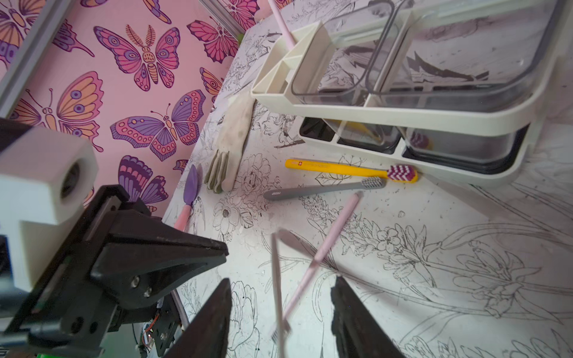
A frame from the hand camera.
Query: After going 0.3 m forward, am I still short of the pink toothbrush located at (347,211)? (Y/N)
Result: N.
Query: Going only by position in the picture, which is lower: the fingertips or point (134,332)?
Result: Point (134,332).
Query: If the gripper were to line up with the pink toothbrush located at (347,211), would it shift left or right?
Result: Right.
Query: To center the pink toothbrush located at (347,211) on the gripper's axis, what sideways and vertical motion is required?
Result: Right 0.075 m, down 0.051 m.
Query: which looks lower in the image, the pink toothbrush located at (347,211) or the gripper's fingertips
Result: The gripper's fingertips.
